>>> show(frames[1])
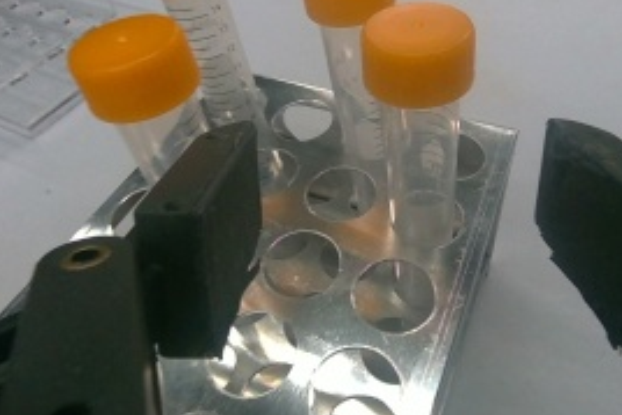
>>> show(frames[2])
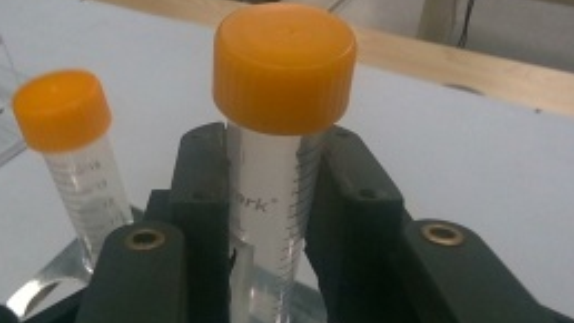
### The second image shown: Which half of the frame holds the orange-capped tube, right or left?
left

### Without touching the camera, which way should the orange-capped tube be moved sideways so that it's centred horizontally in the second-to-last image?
left

